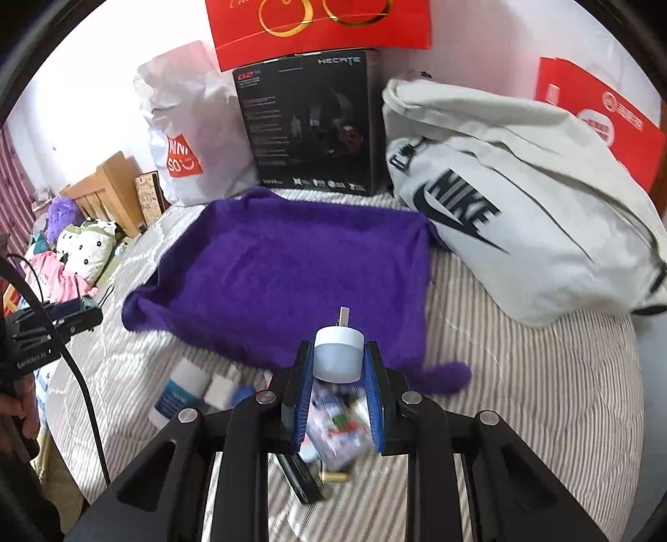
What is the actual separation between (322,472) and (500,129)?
362 mm

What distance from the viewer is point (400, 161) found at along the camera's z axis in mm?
307

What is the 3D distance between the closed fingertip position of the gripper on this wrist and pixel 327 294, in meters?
0.146

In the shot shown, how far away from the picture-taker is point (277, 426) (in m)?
0.066

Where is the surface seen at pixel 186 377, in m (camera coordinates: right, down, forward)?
(-0.139, 0.085, 0.193)

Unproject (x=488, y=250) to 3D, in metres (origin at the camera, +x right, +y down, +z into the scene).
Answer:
(0.148, -0.033, 0.222)

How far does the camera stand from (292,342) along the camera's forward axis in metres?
0.240

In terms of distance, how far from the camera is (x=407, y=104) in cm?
22.7

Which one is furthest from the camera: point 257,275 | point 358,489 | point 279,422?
point 257,275

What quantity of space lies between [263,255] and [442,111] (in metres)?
0.277

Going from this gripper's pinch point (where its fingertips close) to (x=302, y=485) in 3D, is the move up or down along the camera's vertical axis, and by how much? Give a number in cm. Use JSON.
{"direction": "down", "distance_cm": 11.7}

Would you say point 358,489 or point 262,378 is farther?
point 262,378

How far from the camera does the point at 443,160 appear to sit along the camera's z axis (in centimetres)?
25.2

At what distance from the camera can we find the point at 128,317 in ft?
0.816

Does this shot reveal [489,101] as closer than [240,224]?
Yes

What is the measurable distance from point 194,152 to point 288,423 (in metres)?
0.414

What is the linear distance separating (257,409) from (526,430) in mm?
235

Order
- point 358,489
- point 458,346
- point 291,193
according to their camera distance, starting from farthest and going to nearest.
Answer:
1. point 291,193
2. point 458,346
3. point 358,489

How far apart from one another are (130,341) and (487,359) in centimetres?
42.7

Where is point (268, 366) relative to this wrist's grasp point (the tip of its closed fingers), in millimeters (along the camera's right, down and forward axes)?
(-65, 37, 87)

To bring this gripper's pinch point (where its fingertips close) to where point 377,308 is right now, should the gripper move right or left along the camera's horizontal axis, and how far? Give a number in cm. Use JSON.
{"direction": "right", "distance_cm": 3.8}

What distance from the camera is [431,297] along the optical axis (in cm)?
26.4

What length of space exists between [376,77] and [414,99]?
0.294 feet

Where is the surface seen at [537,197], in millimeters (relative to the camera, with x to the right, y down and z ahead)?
(171, -74, 164)

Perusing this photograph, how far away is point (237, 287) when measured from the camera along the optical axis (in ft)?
0.950

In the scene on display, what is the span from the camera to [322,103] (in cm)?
28.9

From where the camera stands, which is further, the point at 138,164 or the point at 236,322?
the point at 138,164
